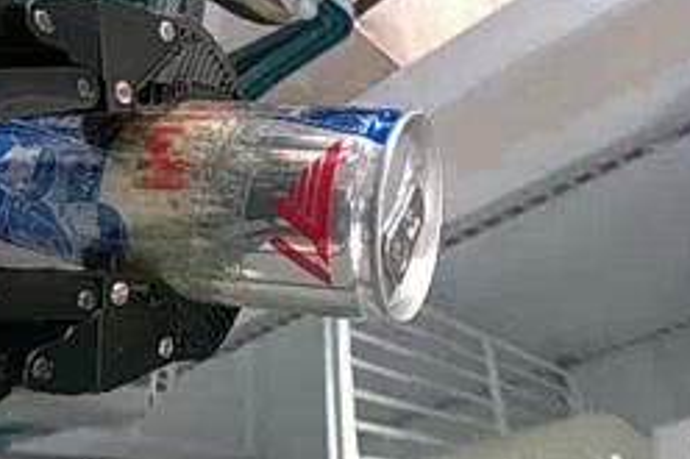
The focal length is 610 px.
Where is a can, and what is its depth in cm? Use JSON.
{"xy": [268, 204], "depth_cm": 12.9}
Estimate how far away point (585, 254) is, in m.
0.394
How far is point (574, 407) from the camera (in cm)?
56.1
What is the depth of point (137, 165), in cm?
13.8
